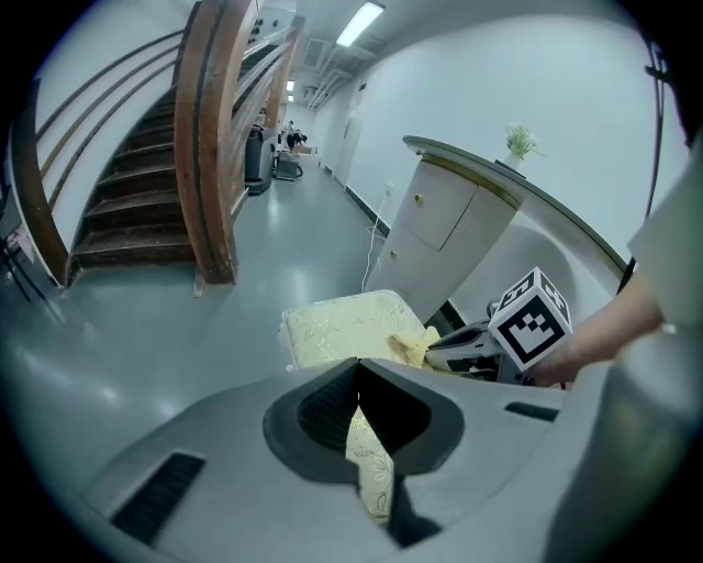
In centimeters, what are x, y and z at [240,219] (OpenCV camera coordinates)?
(-93.4, -47.7, 115.0)

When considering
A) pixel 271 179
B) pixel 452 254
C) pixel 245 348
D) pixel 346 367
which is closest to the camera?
pixel 346 367

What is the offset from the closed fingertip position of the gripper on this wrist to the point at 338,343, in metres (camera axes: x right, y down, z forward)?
(-0.032, 0.046, 0.130)

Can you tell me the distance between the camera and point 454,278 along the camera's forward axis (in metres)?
0.56

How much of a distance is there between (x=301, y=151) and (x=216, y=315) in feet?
18.30

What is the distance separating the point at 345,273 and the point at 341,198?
5.081 ft

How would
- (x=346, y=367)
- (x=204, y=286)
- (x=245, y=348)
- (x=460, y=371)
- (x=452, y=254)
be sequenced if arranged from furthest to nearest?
(x=204, y=286) > (x=245, y=348) > (x=452, y=254) > (x=460, y=371) > (x=346, y=367)

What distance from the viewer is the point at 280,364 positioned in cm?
55.3

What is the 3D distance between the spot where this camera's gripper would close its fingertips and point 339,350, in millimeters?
136

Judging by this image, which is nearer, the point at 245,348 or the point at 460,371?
the point at 460,371

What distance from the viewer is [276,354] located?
1.884 ft

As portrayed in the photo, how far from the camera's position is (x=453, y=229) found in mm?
446

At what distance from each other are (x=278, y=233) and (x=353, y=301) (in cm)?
108.3

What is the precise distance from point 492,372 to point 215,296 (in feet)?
3.18

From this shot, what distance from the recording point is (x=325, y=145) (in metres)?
3.70

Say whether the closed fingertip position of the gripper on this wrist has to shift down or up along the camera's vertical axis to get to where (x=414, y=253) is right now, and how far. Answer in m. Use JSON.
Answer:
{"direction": "up", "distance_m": 0.139}

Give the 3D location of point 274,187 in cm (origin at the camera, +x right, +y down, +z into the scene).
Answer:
(-103.9, -116.7, 185.5)

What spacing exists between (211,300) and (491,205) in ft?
3.71

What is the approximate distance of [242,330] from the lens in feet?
1.95

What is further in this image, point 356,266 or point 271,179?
point 271,179

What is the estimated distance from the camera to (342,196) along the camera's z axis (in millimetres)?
2250

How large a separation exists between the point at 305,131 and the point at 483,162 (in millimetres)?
5895

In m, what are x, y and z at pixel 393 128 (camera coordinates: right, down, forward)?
(0.407, -1.568, 1.355)

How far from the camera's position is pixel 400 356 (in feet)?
0.81

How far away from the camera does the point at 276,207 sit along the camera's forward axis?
57.63 inches

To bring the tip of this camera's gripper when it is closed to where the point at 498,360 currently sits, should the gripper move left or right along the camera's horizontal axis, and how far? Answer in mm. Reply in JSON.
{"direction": "right", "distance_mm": 154}

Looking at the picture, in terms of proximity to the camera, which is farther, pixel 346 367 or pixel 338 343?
pixel 338 343
